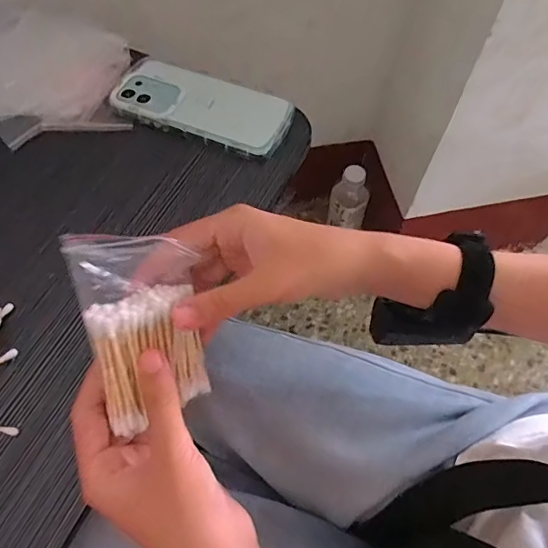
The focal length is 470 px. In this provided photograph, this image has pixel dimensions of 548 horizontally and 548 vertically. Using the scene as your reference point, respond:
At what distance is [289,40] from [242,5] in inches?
3.33

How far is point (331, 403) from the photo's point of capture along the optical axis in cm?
35.5

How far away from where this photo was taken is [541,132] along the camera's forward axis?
2.161ft

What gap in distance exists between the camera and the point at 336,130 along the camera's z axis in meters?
0.845

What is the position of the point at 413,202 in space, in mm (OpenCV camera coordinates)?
(224, -114, 752)

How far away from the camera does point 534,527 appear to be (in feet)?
0.964

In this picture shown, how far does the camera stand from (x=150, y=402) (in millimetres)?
248

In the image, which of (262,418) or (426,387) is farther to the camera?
(426,387)

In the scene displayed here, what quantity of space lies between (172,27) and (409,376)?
0.523 metres

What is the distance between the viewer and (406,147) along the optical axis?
74.2 centimetres

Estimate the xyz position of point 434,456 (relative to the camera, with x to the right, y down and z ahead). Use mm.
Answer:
(115, 132, 338)

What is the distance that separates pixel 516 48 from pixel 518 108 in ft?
0.318

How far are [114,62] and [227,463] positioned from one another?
15.49 inches

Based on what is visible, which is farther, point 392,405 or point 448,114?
point 448,114

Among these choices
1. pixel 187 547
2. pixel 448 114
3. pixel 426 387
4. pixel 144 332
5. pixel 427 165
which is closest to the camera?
pixel 187 547

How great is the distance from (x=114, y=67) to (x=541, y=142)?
1.925 feet

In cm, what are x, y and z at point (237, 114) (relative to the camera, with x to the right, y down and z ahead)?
(-3.4, -14.9, 44.0)

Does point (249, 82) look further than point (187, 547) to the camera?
Yes

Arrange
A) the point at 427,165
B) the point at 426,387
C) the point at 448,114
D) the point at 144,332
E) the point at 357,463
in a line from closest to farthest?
the point at 144,332 < the point at 357,463 < the point at 426,387 < the point at 448,114 < the point at 427,165

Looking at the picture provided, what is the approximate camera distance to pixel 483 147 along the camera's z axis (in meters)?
0.657

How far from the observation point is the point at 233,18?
2.062ft

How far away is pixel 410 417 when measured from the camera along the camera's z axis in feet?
1.166

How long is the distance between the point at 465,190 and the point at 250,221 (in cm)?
57.8
